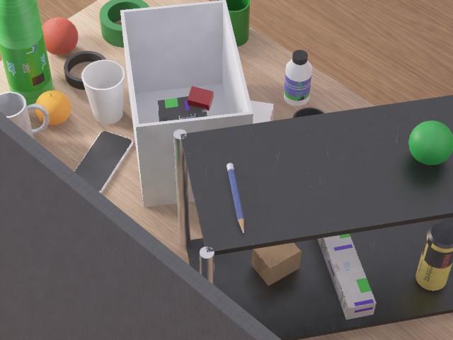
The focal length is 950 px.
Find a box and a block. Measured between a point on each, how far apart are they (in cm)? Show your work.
Box: at (276, 261), depth ≈ 160.0 cm
Block: at (200, 98), depth ≈ 168.8 cm
Gap across the image ≈ 31.2 cm
Depth gap = 168.8 - 160.0 = 8.8 cm
Straight-line distance = sqrt(gap across the image^2 + depth gap^2) = sqrt(31.2^2 + 8.8^2) = 32.4 cm
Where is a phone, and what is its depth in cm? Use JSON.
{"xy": [103, 159], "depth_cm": 181.5}
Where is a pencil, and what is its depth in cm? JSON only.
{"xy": [236, 195], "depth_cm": 138.4}
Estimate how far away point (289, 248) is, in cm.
161.8
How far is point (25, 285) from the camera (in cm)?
166.3
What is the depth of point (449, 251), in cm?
153.4
